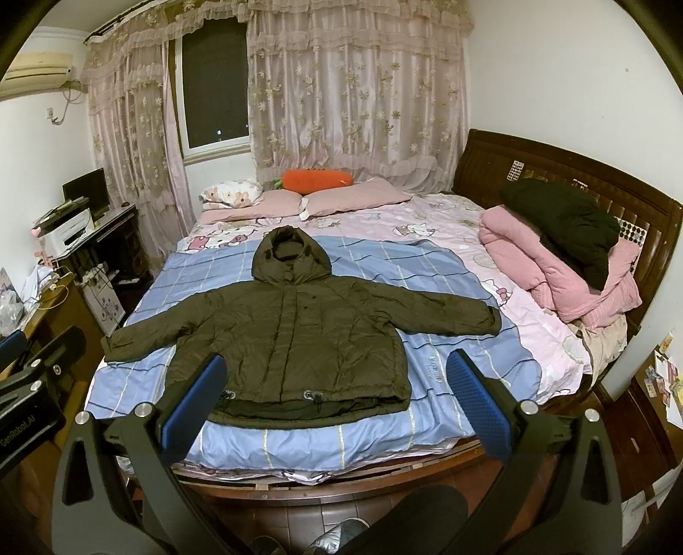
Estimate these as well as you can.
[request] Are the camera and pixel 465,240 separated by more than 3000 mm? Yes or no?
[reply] No
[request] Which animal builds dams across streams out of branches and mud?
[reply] Beavers build dams out of branches and mud.
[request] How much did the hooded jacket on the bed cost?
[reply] I can't tell what the jacket cost from a photo.
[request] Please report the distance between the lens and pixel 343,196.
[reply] The depth at pixel 343,196 is 1617 mm.
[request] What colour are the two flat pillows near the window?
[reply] Pink.
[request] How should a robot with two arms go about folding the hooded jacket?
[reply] Smooth it flat, fold both sleeves in across the body, then gently fold the bottom up towards the hood.
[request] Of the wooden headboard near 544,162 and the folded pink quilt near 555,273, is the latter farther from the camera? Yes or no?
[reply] No
